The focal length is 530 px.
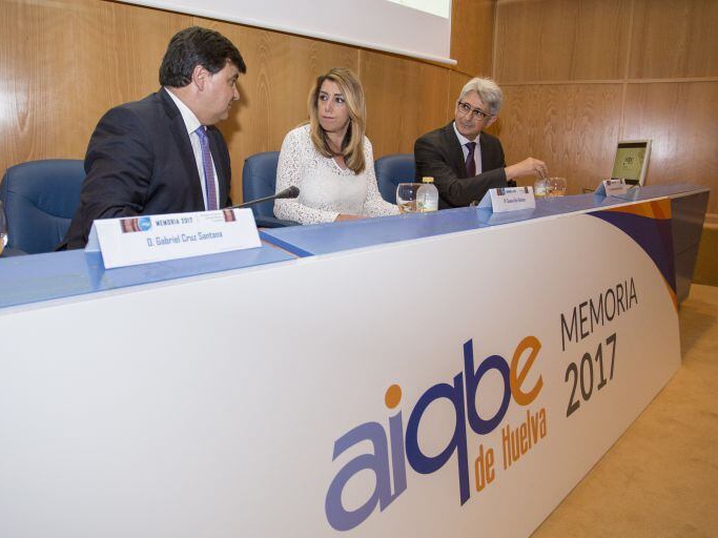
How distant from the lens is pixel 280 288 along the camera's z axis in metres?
0.76

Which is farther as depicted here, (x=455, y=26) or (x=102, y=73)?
(x=455, y=26)

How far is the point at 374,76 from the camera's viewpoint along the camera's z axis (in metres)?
3.59

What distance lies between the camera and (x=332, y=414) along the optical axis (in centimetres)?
84

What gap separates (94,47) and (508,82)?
3.99m

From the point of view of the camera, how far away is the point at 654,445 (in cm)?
190

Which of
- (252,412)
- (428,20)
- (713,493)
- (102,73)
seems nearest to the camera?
(252,412)

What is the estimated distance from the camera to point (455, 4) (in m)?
4.39

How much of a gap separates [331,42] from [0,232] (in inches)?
106

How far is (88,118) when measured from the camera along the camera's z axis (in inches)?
90.1

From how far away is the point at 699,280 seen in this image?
429 centimetres

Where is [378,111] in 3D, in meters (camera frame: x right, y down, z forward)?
(0.14, -1.09, 3.68)

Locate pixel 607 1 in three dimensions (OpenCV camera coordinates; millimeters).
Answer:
(2162, -2333, 4651)

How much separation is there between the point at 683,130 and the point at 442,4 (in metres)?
2.33

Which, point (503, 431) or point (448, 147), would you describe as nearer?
point (503, 431)

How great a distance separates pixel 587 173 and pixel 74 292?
5.10 m

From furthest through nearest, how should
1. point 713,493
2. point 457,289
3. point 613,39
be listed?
point 613,39, point 713,493, point 457,289

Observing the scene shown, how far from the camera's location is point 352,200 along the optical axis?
2.36 m

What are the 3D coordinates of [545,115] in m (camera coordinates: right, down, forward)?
(1.77, -1.46, 5.06)

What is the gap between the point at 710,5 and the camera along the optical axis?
4.29 metres

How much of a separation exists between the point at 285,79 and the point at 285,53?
142 mm

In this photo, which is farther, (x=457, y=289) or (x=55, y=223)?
(x=55, y=223)

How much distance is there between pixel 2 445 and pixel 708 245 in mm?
4877
